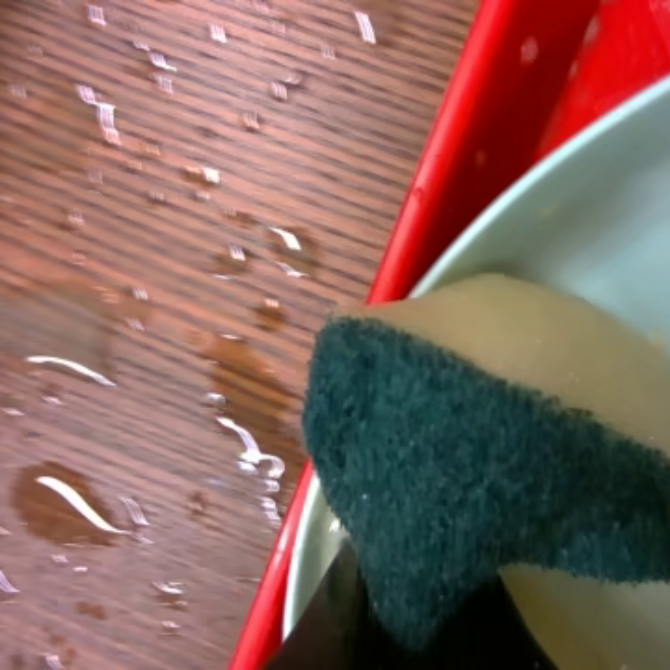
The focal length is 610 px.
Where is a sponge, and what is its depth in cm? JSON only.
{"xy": [509, 428], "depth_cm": 6.0}
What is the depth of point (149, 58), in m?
0.10
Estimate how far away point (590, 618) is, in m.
0.09
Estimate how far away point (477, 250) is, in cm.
7.8
